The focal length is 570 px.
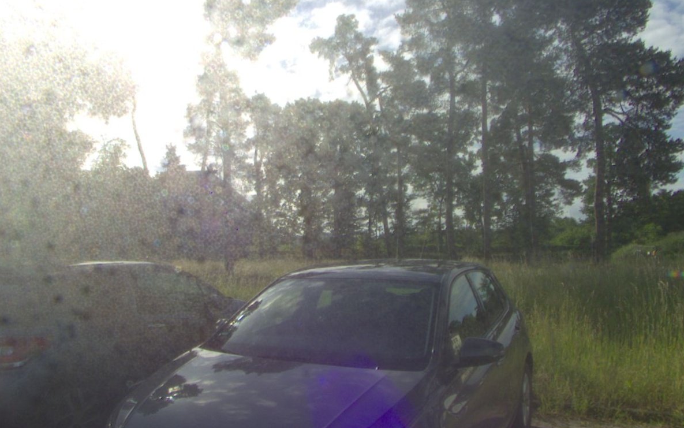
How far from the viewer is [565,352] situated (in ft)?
23.8

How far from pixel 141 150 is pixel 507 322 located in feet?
145

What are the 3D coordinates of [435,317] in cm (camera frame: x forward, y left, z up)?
(324, -51, -56)

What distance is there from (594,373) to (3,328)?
5493 mm

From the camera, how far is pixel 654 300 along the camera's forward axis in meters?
8.70

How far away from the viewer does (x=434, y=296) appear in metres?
3.48

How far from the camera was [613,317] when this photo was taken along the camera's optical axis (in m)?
8.50

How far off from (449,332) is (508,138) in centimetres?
4588

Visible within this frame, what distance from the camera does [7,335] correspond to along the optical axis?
376 centimetres

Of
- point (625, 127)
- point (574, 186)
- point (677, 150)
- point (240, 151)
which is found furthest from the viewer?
point (240, 151)

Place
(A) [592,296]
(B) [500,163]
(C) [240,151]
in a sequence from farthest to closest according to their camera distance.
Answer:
(C) [240,151] > (B) [500,163] > (A) [592,296]

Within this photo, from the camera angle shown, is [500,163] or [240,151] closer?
[500,163]

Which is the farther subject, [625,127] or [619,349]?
[625,127]

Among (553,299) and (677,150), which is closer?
(553,299)

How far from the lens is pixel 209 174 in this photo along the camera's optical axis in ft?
192

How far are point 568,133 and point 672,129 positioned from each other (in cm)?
736

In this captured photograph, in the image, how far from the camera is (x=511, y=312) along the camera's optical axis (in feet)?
15.2

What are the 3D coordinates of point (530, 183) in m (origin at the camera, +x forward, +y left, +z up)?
(49.48, -15.07, 2.26)

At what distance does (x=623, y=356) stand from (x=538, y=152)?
48129 millimetres

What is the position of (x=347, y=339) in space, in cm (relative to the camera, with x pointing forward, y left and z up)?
(438, -4, -94)

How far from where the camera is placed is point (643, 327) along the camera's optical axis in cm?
814

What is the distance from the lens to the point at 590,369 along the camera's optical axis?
613 centimetres

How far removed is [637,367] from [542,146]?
1712 inches
